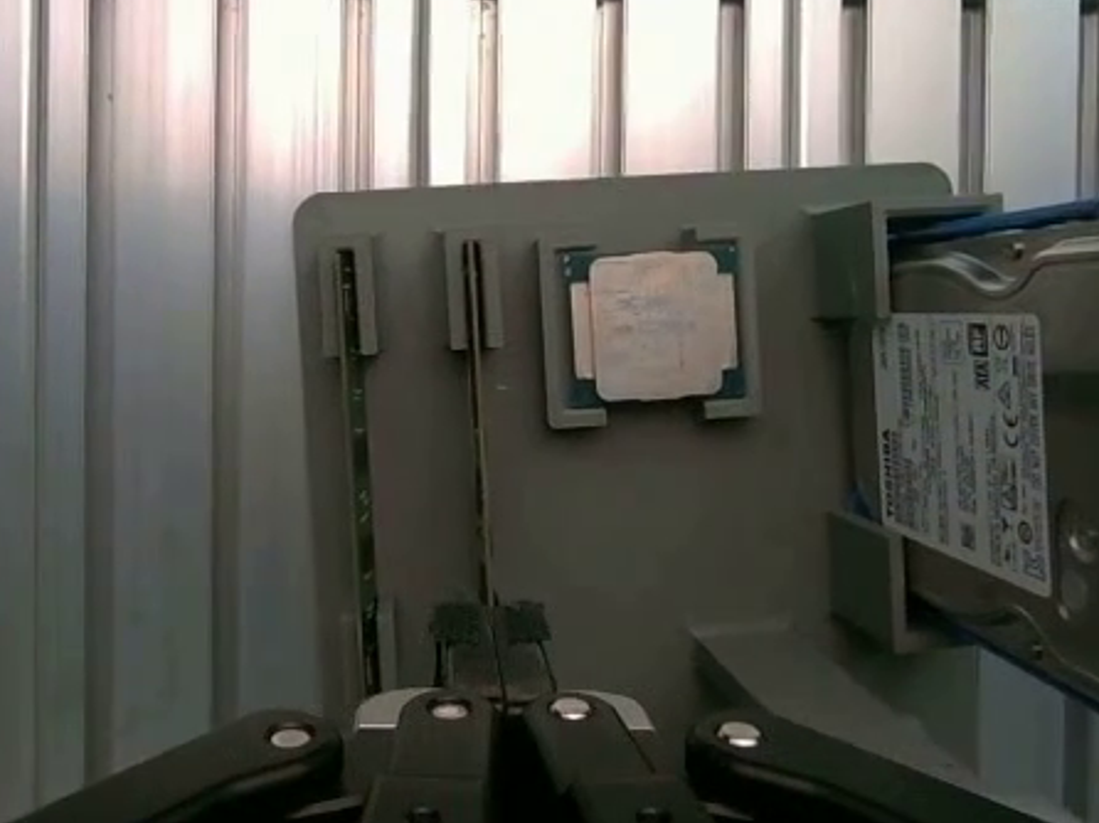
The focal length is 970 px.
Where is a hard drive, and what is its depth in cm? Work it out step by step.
Position in the image: (1048, 360)
Edges: (1043, 227), (1043, 676)
Size in the image = 676 − 227 = 449 px
True size ≈ 10.1 cm
Depth = focal length × true size ÷ size in the image = 970 × 10.1 ÷ 449 = 21.8 cm
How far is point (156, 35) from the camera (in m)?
0.304
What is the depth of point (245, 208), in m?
0.303
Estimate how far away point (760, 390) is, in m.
0.292
